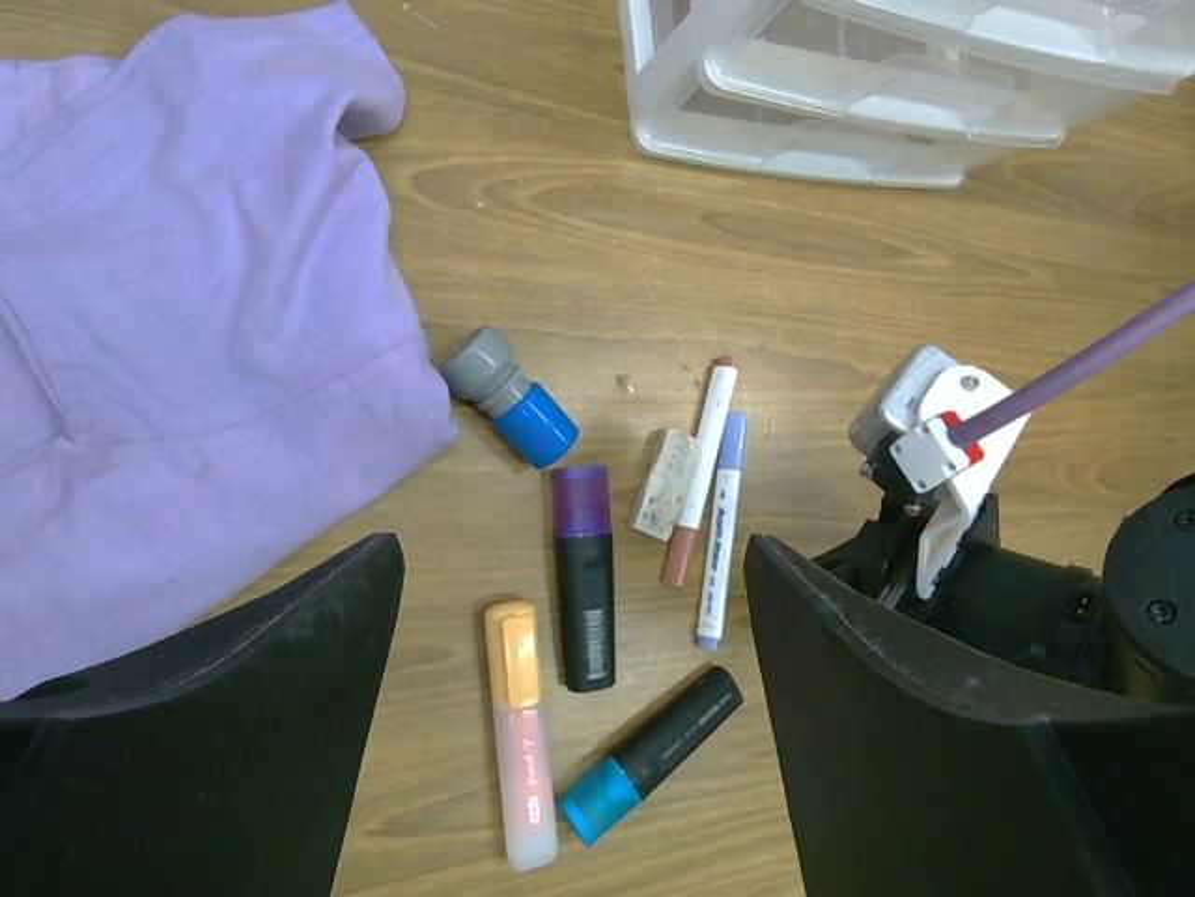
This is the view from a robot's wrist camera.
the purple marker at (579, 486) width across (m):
0.026
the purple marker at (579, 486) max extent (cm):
10.3
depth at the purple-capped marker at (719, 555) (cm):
37.5
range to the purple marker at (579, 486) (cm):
33.8
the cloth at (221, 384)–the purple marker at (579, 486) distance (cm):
15.3
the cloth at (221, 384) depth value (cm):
26.5
